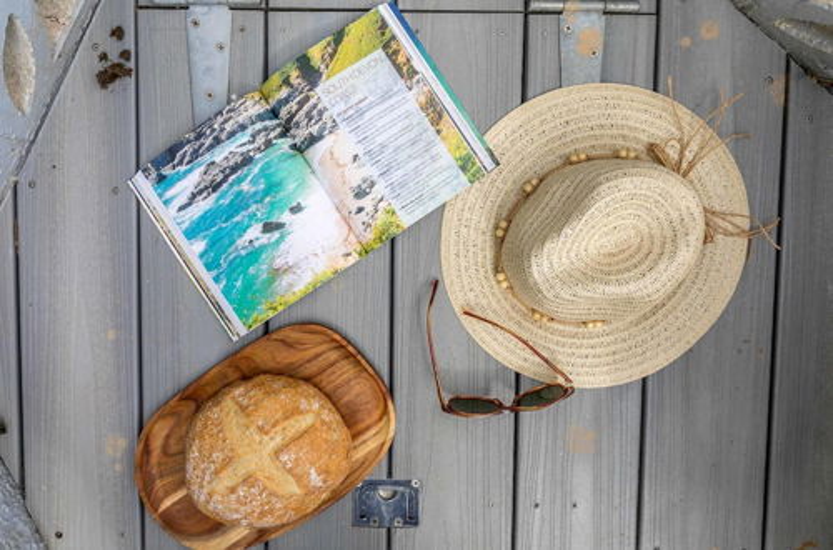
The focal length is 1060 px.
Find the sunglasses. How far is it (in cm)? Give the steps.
Pixel: (490, 402)
Opposite edges: (428, 349), (553, 404)
Size in the image = √((553 - 428)² + (404 - 349)²) = 137 px
True size ≈ 15.4 cm
Distance from the camera = focal length × true size / size in the image = 1060 × 15.4 / 137 = 119.2 cm
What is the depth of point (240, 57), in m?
1.205
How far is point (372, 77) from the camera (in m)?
1.189
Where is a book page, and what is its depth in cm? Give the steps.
Pixel: (247, 214)
Opposite edges: (192, 132), (302, 295)
Size in the image = √((302 - 192)² + (295 - 132)²) = 197 px
True size ≈ 22.2 cm
Distance from the camera = focal length × true size / size in the image = 1060 × 22.2 / 197 = 119.5 cm
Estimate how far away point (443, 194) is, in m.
1.189
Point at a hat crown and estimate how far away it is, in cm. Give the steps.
Pixel: (603, 240)
Opposite edges: (507, 272), (702, 209)
Size in the image = √((702 - 507)² + (272 - 209)²) = 205 px
True size ≈ 20.5 cm
Distance from the camera = focal length × true size / size in the image = 1060 × 20.5 / 205 = 106.0 cm
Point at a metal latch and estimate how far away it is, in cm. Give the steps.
Pixel: (387, 504)
Opposite edges: (354, 505), (418, 500)
Size in the image = √((418 - 354)² + (505 - 500)²) = 64 px
True size ≈ 7.5 cm
Distance from the camera = focal length × true size / size in the image = 1060 × 7.5 / 64 = 124.2 cm
